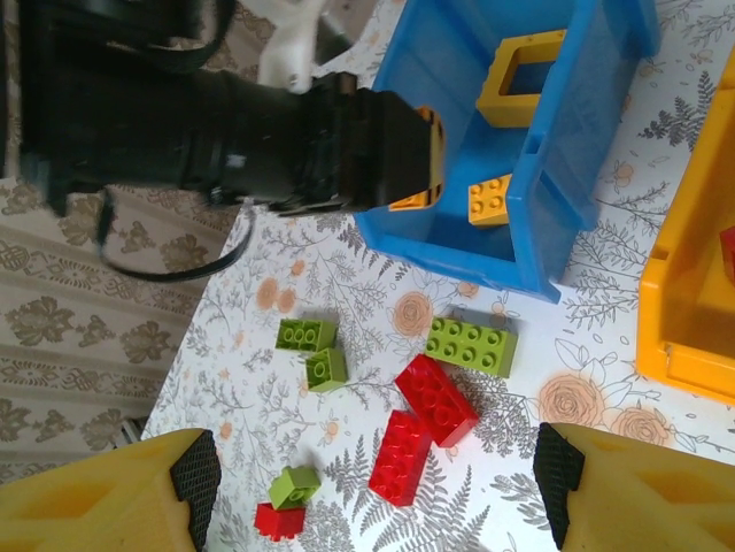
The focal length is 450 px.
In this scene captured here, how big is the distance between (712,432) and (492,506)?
139 mm

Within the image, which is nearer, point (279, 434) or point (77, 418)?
point (279, 434)

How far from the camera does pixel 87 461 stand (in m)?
0.07

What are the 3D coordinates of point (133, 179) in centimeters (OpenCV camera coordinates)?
(-9.7, -3.9, 18.3)

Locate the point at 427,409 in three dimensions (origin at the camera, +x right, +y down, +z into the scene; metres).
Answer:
(0.043, 0.100, 0.335)

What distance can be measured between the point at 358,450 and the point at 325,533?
76mm

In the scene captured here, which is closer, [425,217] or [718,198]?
[718,198]

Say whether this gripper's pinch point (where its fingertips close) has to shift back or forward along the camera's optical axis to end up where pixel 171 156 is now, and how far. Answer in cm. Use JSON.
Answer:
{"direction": "forward", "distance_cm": 8.8}

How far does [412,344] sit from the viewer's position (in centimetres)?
38.2

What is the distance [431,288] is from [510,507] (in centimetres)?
17.5

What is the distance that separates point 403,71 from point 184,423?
49.3cm

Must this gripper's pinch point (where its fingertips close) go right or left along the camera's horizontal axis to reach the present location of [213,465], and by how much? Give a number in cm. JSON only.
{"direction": "left", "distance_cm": 3.4}

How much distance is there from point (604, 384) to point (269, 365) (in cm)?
33.9

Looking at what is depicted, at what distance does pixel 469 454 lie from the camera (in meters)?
0.32

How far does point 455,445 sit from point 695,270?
0.19m

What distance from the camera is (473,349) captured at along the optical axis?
1.063 feet

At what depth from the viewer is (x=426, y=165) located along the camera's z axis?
0.25m

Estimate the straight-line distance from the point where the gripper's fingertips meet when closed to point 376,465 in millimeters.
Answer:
278

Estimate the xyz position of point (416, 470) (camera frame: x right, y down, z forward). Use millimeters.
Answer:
(34, 146, 335)

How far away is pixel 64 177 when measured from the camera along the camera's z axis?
0.548 ft

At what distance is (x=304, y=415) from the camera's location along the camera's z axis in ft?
1.44

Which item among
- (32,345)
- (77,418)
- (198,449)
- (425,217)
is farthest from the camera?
(77,418)

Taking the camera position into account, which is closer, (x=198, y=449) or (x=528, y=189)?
(x=198, y=449)

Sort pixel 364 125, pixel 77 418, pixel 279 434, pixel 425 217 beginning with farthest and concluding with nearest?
pixel 77 418, pixel 279 434, pixel 425 217, pixel 364 125

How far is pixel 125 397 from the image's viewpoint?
0.67 m

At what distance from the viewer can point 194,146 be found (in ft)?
0.61

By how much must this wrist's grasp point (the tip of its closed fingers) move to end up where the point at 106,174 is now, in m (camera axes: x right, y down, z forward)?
(-0.105, -0.075, 0.081)
